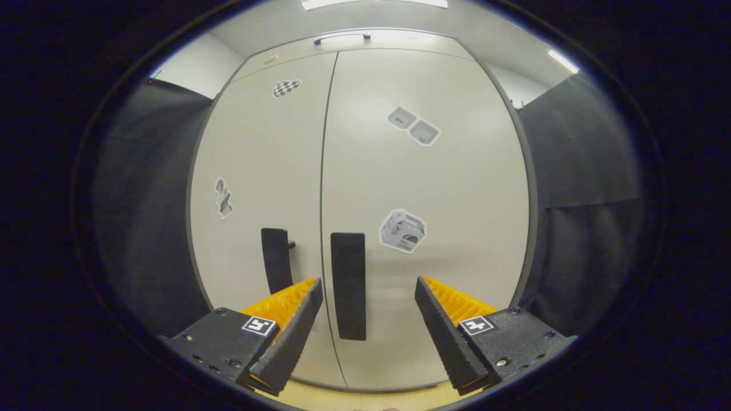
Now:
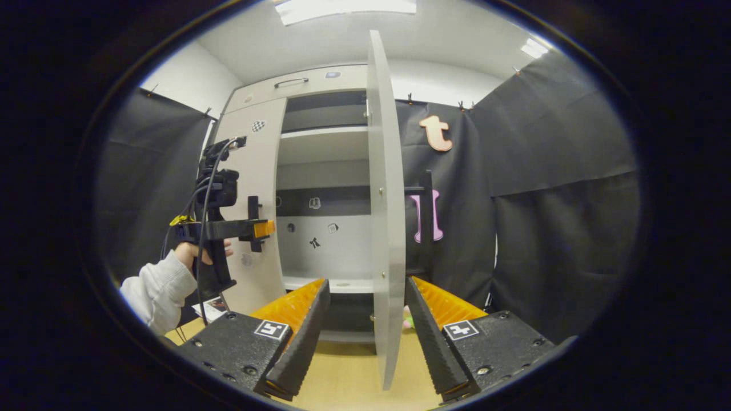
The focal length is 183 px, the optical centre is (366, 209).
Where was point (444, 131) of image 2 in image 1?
hidden
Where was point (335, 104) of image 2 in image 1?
hidden
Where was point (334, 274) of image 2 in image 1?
hidden
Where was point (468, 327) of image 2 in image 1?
on the gripper
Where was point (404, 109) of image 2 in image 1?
hidden
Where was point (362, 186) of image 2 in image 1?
hidden
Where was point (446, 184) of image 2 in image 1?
hidden
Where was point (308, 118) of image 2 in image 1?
hidden
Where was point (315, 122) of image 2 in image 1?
hidden
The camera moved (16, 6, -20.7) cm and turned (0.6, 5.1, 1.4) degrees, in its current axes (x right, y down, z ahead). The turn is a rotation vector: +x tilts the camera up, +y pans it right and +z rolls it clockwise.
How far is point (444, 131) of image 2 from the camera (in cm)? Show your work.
Same point in image 1: hidden, so can't triangulate
Estimated depth ≈ 97.5 cm
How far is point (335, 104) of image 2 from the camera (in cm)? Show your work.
Same point in image 1: hidden, so can't triangulate
Estimated depth ≈ 49.2 cm
